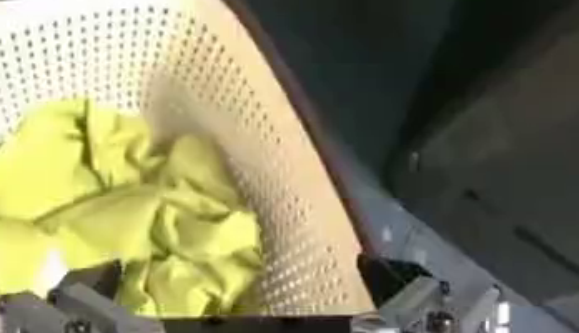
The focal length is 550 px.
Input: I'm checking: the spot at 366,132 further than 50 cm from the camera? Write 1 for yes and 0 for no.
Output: 1
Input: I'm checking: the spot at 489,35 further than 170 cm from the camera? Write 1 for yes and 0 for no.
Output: 0
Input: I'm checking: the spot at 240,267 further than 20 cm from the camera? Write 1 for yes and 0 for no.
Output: 1
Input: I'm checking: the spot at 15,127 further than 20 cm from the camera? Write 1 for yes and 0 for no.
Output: 1
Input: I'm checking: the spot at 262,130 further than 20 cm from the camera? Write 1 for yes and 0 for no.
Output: 1
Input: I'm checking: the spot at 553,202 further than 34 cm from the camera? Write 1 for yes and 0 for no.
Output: 1
